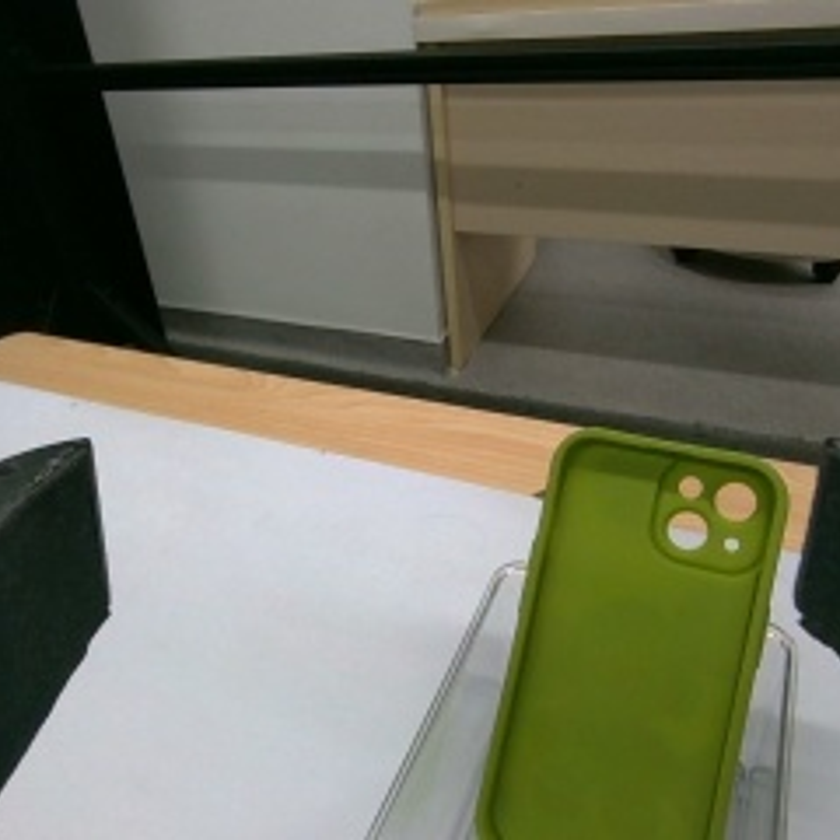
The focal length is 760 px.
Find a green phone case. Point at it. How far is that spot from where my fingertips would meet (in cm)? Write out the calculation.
Where the fingertips would meet: pixel (443, 462), depth: about 11.2 cm
Green phone case: pixel (638, 635), depth: about 25.3 cm
Ahead = object depth - fingertip depth = 25.3 - 11.2 = 14.1 cm
Right of the fingertips: about 7.6 cm
Down from the fingertips: about 6.6 cm
Total distance = sqrt(ahead^2 + right^2 + down^2) = sqrt(14.1^2 + 7.6^2 + 6.6^2) = 17.3 cm
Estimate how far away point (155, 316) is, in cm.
163.9
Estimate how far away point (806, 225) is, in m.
1.23
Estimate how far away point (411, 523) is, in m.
0.41
